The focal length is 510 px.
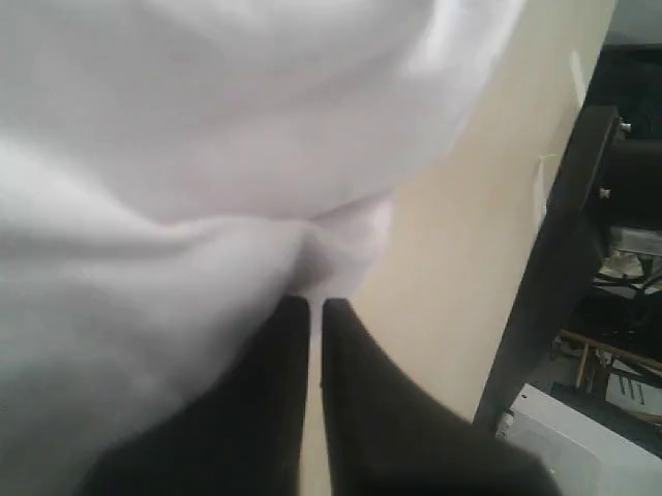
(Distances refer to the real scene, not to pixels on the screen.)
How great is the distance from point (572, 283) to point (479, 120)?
0.24m

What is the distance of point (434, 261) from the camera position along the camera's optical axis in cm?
25.8

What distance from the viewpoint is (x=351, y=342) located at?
0.10 meters

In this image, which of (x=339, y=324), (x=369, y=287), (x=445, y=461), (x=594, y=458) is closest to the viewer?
(x=445, y=461)

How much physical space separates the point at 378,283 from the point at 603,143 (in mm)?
278

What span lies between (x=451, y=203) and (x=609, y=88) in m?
1.15

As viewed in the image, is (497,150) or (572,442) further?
(572,442)

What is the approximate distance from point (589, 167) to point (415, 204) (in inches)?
8.86

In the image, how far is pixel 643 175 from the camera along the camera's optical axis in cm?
38.2

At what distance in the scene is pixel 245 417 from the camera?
7.3cm

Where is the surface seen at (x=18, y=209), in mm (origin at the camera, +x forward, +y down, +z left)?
(102, -3, 61)

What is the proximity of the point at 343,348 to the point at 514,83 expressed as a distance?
10.43 inches

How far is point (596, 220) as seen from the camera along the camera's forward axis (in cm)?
40.2

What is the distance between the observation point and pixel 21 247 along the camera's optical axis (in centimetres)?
10.4

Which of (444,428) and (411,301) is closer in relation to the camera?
(444,428)

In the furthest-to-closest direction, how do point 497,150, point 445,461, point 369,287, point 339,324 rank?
point 497,150, point 369,287, point 339,324, point 445,461

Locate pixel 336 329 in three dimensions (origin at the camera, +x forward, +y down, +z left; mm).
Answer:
(109, 22, -2)

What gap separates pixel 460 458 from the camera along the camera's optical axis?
63 mm

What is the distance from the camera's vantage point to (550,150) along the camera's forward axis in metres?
0.39

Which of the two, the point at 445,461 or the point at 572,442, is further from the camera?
the point at 572,442

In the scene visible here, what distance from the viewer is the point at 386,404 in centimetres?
7.8

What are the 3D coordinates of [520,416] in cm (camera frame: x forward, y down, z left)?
(63.9, 23.9, -23.8)
